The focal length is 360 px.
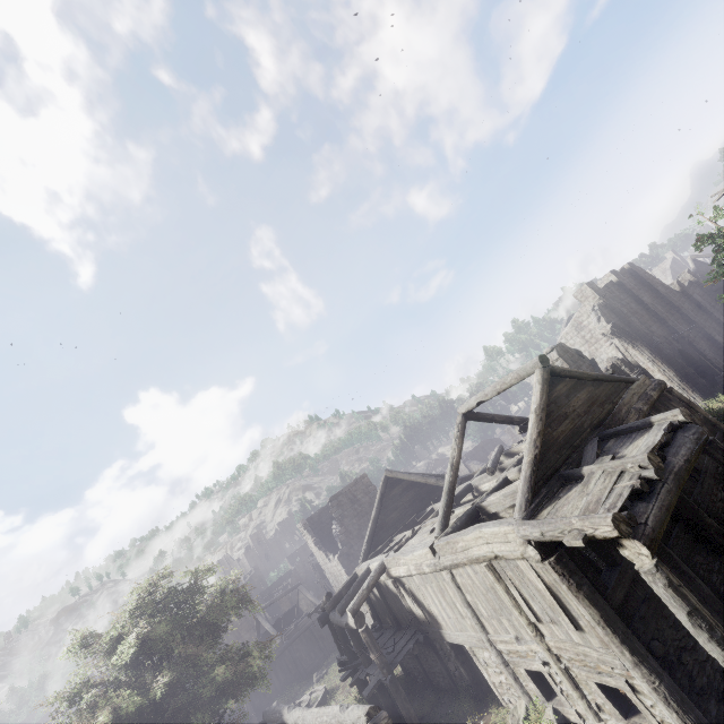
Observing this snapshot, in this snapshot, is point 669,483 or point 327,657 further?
point 327,657

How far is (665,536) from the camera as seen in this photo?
944cm

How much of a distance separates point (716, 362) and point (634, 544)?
31217mm

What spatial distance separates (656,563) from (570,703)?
5.86 m

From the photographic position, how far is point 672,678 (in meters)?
7.45

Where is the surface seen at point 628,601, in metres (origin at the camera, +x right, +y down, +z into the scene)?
(6.00, 5.39, 8.16)

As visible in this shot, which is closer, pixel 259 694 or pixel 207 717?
pixel 207 717

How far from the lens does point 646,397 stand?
12531 mm

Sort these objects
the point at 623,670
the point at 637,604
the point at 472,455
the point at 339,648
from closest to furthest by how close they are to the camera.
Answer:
1. the point at 623,670
2. the point at 637,604
3. the point at 339,648
4. the point at 472,455

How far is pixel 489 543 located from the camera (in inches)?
384

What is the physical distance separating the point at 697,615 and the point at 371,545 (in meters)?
16.7

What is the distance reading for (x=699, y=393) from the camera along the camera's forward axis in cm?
2411

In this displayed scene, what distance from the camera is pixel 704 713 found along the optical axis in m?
7.19

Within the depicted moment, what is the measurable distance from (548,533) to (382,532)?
15046 millimetres

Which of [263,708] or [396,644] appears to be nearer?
[396,644]

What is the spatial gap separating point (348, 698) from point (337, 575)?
28.8ft

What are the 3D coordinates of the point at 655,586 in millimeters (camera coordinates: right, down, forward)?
(5170, 3954, 6375)

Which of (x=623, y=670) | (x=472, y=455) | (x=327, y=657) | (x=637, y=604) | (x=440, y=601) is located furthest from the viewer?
(x=472, y=455)

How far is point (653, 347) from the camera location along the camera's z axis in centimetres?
2594

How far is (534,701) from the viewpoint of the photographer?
32.9 feet

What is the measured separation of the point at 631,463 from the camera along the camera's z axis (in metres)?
8.19

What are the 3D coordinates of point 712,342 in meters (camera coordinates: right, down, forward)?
(29.80, -1.69, 30.81)

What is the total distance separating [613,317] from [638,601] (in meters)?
23.8
